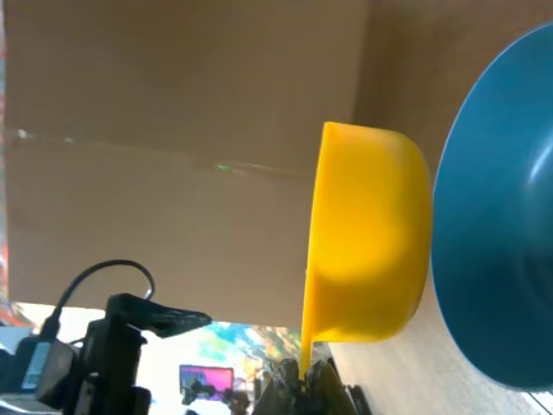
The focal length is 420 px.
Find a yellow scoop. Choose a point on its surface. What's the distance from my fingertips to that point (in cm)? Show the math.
Where the fingertips would meet: pixel (309, 381), depth: about 9.5 cm
Yellow scoop: pixel (369, 238), depth: about 9.6 cm
Ahead = object depth - fingertip depth = 9.6 - 9.5 = 0.1 cm
Right of the fingertips: about 1.4 cm
Down from the fingertips: about -3.3 cm
Distance = sqrt(ahead^2 + right^2 + down^2) = sqrt(0.1^2 + 1.4^2 + (-3.3)^2) = 3.6 cm
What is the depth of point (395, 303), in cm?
9.7
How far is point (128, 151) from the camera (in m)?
0.931
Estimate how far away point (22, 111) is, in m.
0.894
